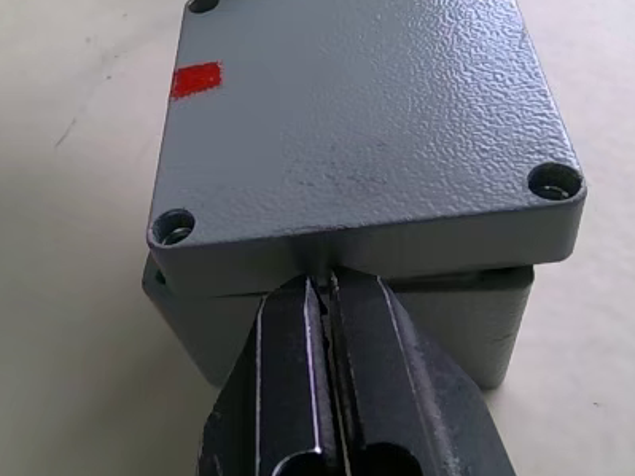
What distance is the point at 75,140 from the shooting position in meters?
0.228

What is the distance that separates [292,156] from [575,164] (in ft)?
0.141

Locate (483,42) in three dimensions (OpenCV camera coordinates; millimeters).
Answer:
(30, -35, 115)

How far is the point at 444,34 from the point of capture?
118mm

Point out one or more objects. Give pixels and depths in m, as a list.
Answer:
- lid (363, 105): 0.108 m
- box (471, 319): 0.116 m

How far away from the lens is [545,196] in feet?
0.308

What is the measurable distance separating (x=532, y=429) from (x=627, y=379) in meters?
0.026

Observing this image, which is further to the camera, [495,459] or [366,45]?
[366,45]

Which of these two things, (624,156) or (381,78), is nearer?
(381,78)

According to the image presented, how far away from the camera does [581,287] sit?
0.162m

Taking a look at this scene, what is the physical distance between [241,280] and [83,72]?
0.610 feet

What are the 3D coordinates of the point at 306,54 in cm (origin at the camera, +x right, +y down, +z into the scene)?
(-0.2, -3.5, 12.0)

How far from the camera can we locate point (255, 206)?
9.8cm

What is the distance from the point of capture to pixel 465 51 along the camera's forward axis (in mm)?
114

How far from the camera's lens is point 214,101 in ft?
0.385

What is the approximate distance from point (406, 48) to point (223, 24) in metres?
0.041

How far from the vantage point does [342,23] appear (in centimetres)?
12.5

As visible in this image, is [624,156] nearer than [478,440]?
No
